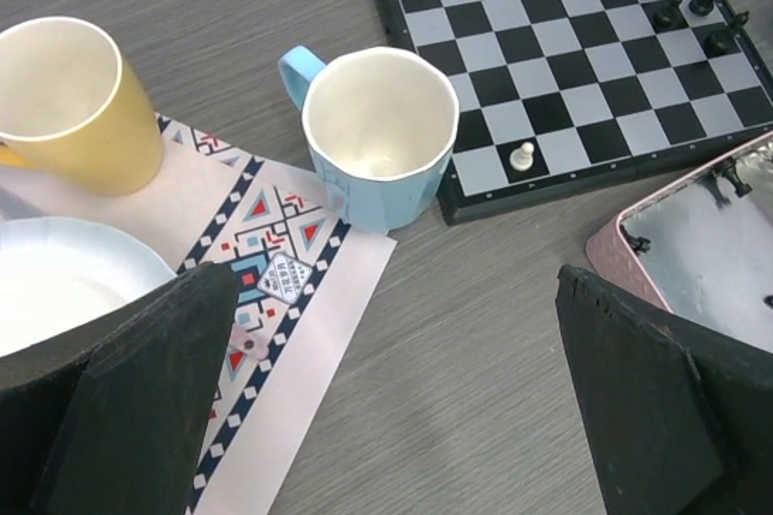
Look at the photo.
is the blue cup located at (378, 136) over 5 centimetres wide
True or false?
True

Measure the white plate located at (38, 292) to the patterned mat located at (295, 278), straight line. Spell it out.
Sixteen centimetres

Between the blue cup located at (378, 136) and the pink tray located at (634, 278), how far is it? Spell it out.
Nineteen centimetres

